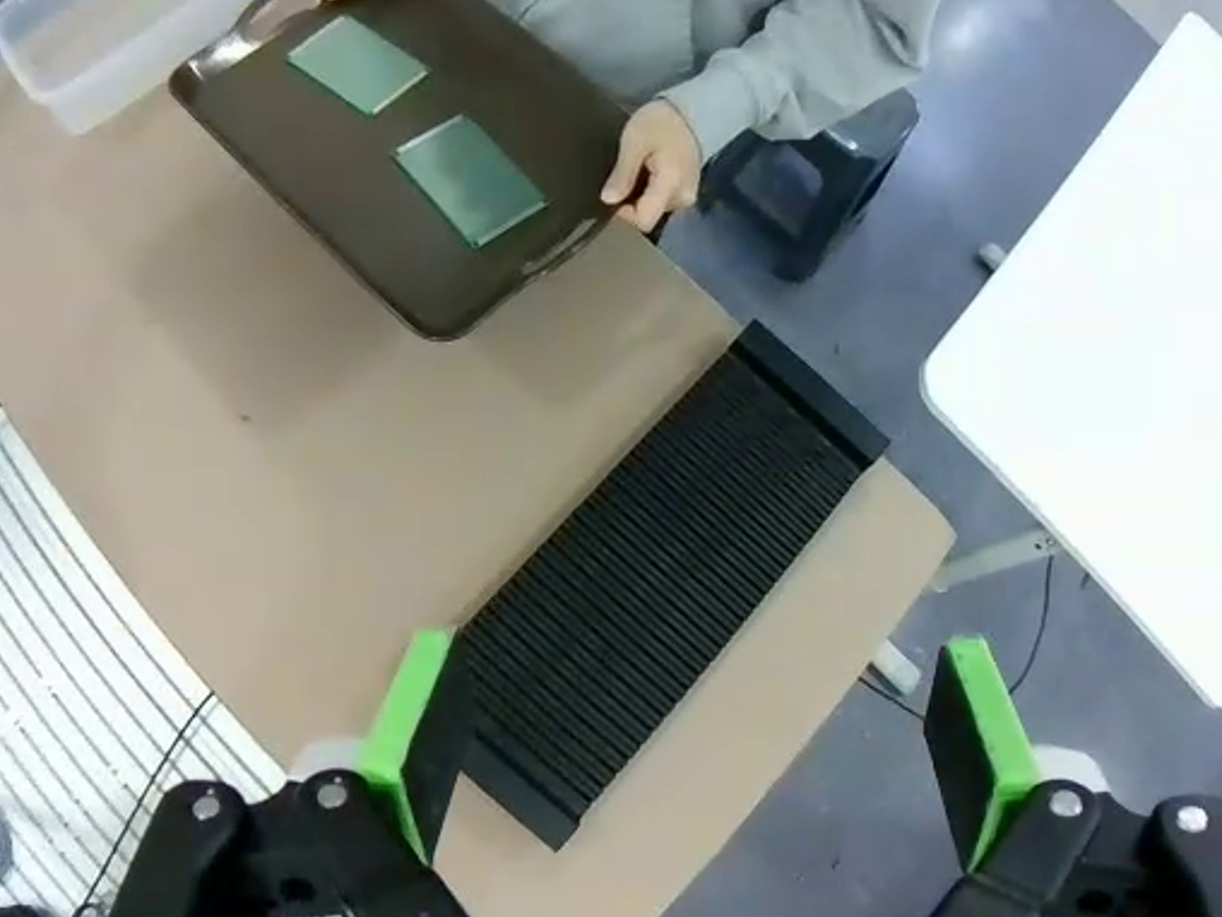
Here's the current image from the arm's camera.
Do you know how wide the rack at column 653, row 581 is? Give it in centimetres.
~17.7 cm
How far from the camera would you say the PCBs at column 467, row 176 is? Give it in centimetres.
~68.3 cm
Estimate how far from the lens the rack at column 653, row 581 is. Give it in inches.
~29.2 in
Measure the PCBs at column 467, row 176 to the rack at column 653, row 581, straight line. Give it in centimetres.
~38.1 cm
